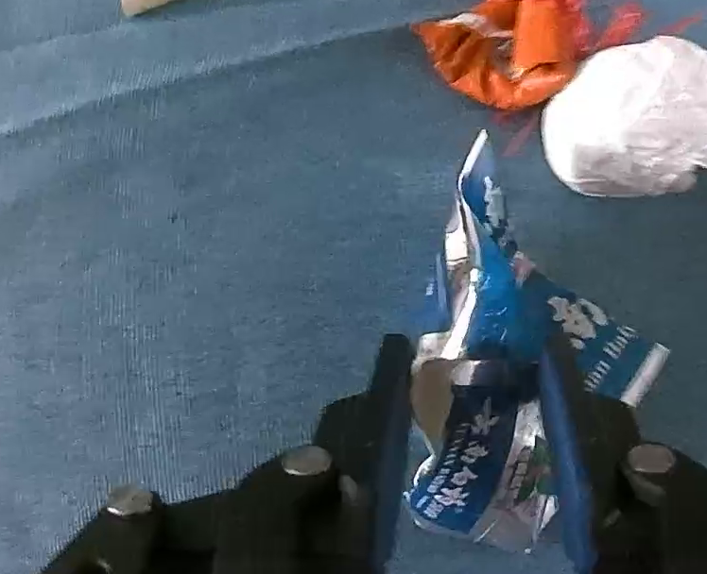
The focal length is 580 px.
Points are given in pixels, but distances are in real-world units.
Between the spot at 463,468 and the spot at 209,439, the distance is 6.4cm.
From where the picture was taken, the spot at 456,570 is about 13.6cm away.
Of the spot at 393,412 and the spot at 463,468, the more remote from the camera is the spot at 463,468.
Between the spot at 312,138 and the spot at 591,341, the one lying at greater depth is the spot at 312,138.
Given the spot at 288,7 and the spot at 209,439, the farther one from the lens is the spot at 288,7.
